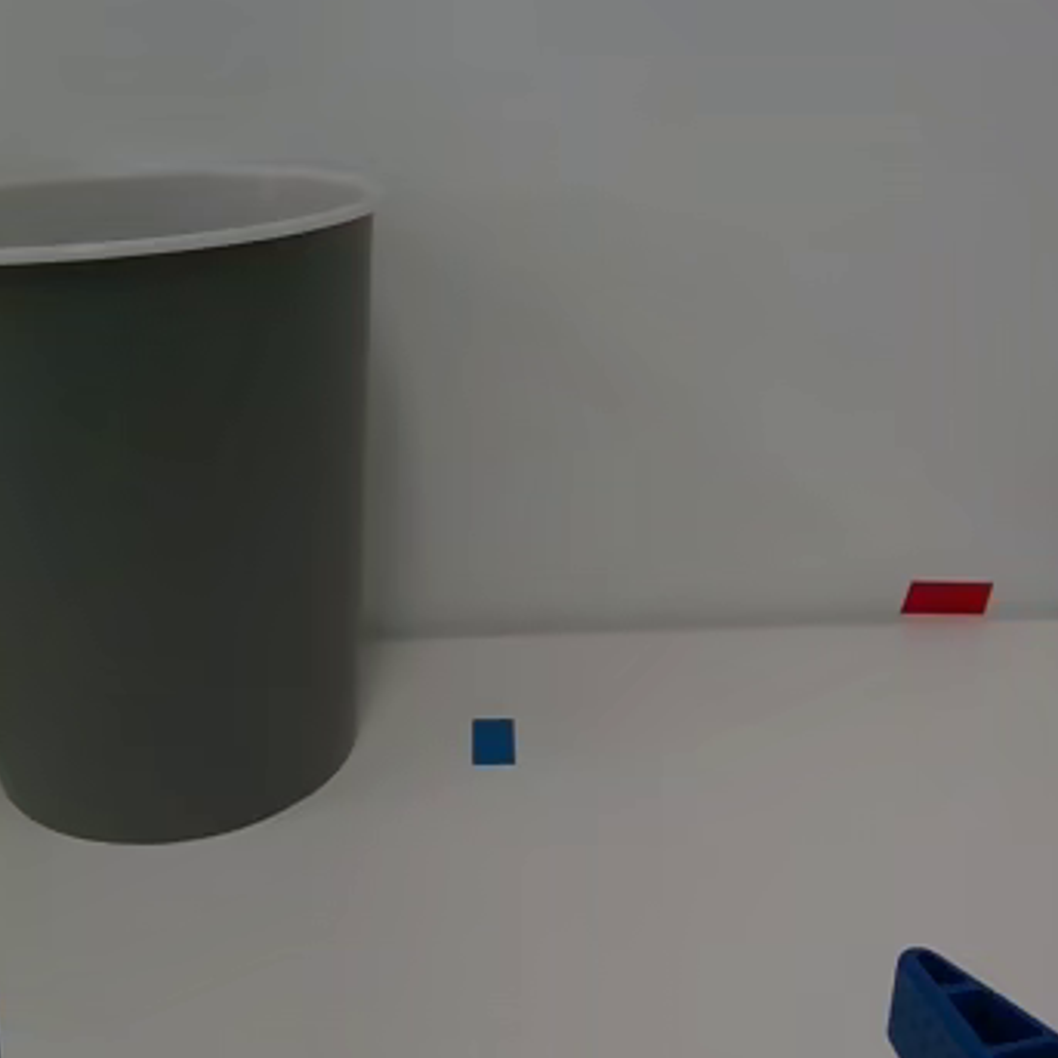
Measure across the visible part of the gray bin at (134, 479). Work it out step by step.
Actual span ≈ 28.0 cm
Opposite edges: (79, 183), (119, 839)
Span in pixels = √((119 − 79)² + (839 − 183)²) = 657 px
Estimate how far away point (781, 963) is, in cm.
40.8
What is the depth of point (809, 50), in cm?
50.3
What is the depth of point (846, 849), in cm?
46.1
